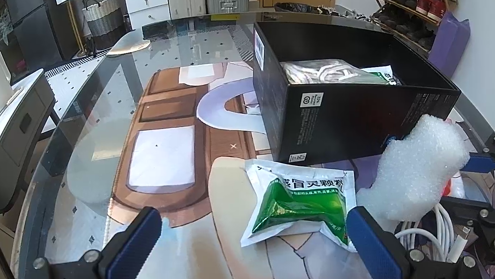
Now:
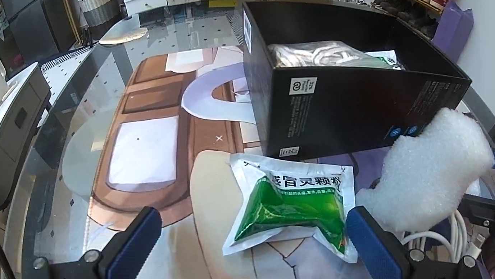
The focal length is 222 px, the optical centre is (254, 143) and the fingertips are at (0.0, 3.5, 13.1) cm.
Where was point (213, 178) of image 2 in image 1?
[229, 181]
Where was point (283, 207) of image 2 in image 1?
[293, 204]
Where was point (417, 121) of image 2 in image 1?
[410, 130]
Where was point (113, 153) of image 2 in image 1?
[132, 159]
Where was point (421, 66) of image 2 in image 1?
[415, 80]
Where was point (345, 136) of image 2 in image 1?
[347, 144]
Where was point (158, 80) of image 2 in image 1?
[172, 91]
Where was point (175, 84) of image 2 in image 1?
[188, 96]
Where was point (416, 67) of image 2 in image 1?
[410, 81]
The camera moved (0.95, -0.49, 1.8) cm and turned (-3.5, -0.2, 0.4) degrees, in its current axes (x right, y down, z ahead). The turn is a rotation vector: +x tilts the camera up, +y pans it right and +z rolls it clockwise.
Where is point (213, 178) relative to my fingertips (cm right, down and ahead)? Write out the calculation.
Match in image 1: (229, 181)
Lens distortion: small
Without the rotation = (229, 181) rotated by (3.5, 0.2, -0.4) degrees = (230, 167)
Disparity in x = 230 − 213 = 17 px
Pixels from centre = 230 − 254 = -24 px
Depth = (focal length × move right − pixels from centre × move ahead) / disparity = (222 × 0.95 − (-24) × 1.8) / 17 = (210.9 − (-43.2)) / 17 = 254.1 / 17 = 14.9 cm
Right of the camera ≈ -2.9 cm
Down from the camera ≈ 2.4 cm
Offset = (right, down, depth) − fingertips = (-2.9, 2.4, 14.9) − (0.0, 3.5, 13.1) = (-2.9, -1.1, 1.8) cm
Is that point where the fingertips would close? no
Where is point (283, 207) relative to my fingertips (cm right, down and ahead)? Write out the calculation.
Match in image 1: (293, 204)
Lens distortion: small
Without the rotation = (293, 204) rotated by (3.5, 0.2, -0.4) degrees = (294, 189)
Disparity in y = 189 − 207 = -18 px
Pixels from centre = 189 − 143 = 46 px
Depth = (focal length × move down − pixels from centre × move ahead) / disparity = (222 × (-0.49) − 46 × 1.8) / (-18) = (-108.78 − 82.8) / (-18) = -191.58 / (-18) = 10.6 cm
Right of the camera = (x − centre x) × depth / focal length = (283 − 254) × 10.6 / 222 = 1.4 cm
Down from the camera = (y − centre y) × depth / focal length = (207 − 143) × 10.6 / 222 = 3.1 cm
Offset = (right, down, depth) − fingertips = (1.4, 3.1, 10.6) − (0.0, 3.5, 13.1) = (1.4, -0.4, -2.5) cm
Is that point where the fingertips would close? yes
